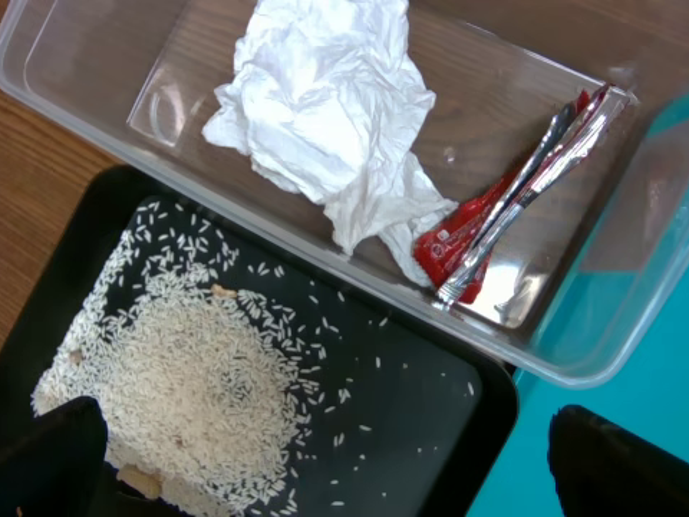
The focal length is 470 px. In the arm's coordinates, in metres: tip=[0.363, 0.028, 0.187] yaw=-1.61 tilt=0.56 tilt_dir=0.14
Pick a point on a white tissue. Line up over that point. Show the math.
White tissue: pixel (326, 99)
Spot straight below the gripper: (364, 346)
Error right in the picture: about -0.021 m
Error up in the picture: about 0.142 m
Picture right, in the arm's axes = (cos(yaw), sin(yaw)) = (cos(-1.61), sin(-1.61)) = (-0.039, -0.999)
Picture up, in the arm's axes = (-sin(yaw), cos(yaw)) = (0.999, -0.039)
Move = error right * picture right + error up * picture up = -0.021 * (-0.039, -0.999) + 0.142 * (0.999, -0.039) = (0.143, 0.015) m
New position = tip + move = (0.363, 0.028) + (0.143, 0.015) = (0.506, 0.043) m
Distance to move = sqrt(0.143^2 + 0.015^2) = 0.144 m
Already lined up (within 0.02 m)? 0.144 >= 0.02, so no
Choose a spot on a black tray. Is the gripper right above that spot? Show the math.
Black tray: pixel (429, 480)
Spot straight below the gripper: (364, 346)
Error right in the picture: about 0.039 m
Error up in the picture: about -0.079 m
Picture right, in the arm's axes = (cos(yaw), sin(yaw)) = (cos(-1.61), sin(-1.61)) = (-0.039, -0.999)
Picture up, in the arm's axes = (-sin(yaw), cos(yaw)) = (0.999, -0.039)
Move = error right * picture right + error up * picture up = 0.039 * (-0.039, -0.999) + (-0.079) * (0.999, -0.039) = (-0.080, -0.036) m
New position = tip + move = (0.363, 0.028) + (-0.080, -0.036) = (0.283, -0.008) m
Distance to move = sqrt((-0.080)^2 + (-0.036)^2) = 0.088 m
Lined up (within 0.02 m)? 0.088 >= 0.02, so no
